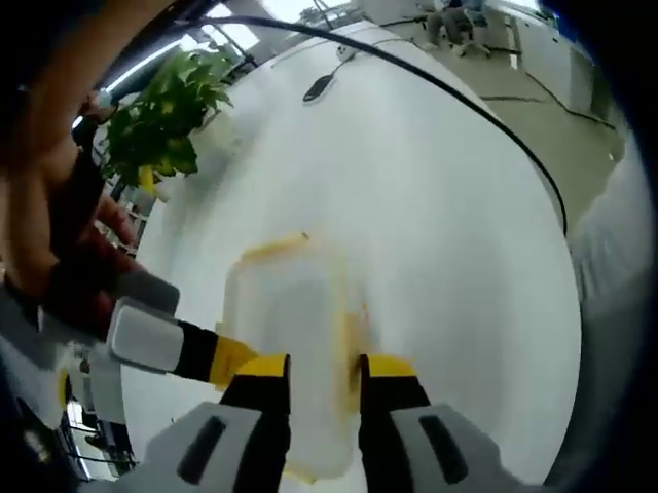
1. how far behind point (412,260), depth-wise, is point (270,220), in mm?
105
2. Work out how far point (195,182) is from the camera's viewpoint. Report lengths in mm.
519
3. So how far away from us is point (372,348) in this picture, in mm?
172
